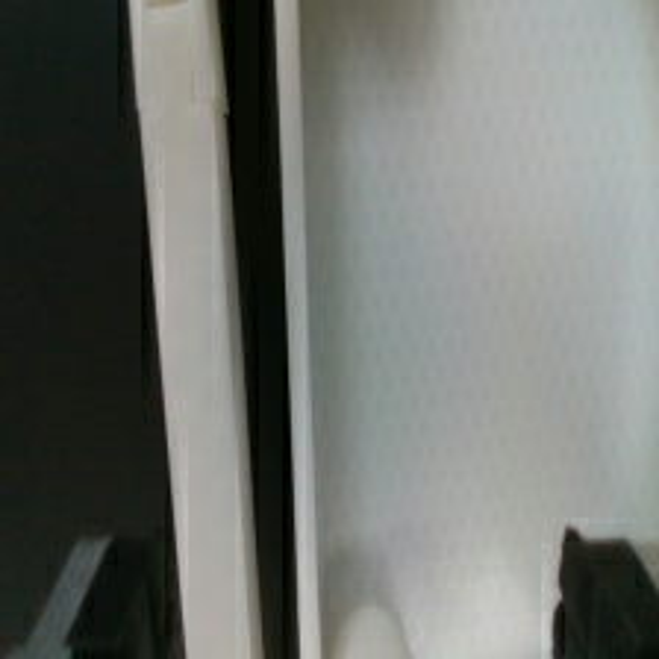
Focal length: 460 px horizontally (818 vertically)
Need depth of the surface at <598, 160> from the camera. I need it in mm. 173 millimeters
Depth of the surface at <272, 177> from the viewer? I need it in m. 0.165 meters
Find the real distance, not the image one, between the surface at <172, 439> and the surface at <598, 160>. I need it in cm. 16.1 centimeters
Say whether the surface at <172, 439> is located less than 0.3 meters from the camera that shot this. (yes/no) Yes
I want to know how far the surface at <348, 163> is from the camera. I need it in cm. 16.5 centimeters
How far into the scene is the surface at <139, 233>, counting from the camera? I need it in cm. 16.6 centimeters
